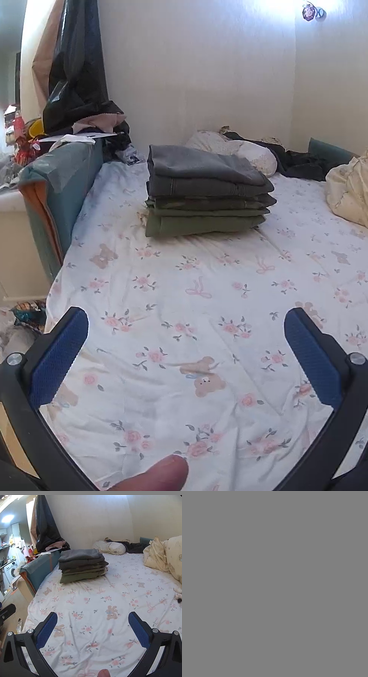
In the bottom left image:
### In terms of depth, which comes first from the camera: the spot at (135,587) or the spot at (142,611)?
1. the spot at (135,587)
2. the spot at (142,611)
2. the spot at (142,611)

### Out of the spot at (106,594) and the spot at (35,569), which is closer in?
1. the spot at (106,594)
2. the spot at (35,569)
1. the spot at (106,594)

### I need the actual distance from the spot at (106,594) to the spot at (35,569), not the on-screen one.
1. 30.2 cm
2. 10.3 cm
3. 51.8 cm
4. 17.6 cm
3. 51.8 cm

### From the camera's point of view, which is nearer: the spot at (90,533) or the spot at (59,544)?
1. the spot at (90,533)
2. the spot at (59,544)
2. the spot at (59,544)

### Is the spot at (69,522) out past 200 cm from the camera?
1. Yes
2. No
2. No

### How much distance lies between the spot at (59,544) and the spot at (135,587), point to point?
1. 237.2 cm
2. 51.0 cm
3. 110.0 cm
3. 110.0 cm

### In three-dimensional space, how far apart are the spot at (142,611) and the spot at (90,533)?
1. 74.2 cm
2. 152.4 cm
2. 152.4 cm

